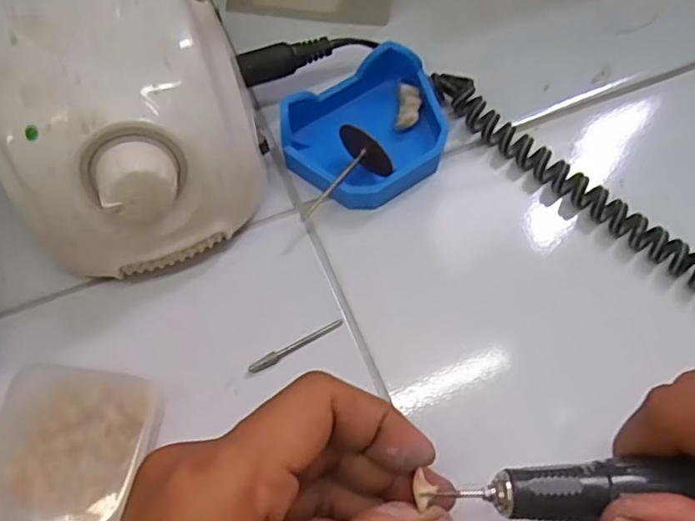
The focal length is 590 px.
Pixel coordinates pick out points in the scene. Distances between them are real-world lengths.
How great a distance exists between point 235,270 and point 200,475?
123 millimetres

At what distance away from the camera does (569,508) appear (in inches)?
7.53

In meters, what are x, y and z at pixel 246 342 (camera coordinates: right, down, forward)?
(-0.044, 0.035, 0.256)

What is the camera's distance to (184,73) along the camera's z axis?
8.97 inches

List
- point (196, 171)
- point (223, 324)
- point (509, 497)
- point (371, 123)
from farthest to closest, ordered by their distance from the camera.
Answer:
point (371, 123) → point (223, 324) → point (196, 171) → point (509, 497)

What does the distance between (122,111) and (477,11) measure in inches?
9.92

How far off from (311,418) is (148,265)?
0.369ft

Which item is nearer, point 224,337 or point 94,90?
point 94,90

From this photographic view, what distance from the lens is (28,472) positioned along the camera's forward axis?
22.7 centimetres

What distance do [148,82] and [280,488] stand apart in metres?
0.15

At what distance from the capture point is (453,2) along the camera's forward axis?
376 mm

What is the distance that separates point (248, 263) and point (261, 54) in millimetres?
98

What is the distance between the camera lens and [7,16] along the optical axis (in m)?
0.22

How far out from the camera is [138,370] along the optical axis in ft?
0.83

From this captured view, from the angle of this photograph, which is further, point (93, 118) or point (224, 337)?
point (224, 337)

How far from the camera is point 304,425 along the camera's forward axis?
0.589 feet

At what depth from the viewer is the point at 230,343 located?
256 millimetres

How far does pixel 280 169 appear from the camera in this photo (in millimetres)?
293

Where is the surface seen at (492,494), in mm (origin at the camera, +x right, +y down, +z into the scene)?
(48, 78, 197)

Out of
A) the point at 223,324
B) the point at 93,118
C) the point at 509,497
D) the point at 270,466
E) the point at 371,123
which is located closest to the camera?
the point at 270,466

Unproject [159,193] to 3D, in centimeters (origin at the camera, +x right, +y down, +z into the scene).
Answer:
(-6.8, -2.5, 21.8)

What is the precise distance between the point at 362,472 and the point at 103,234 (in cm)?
13.5

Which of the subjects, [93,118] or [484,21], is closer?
[93,118]
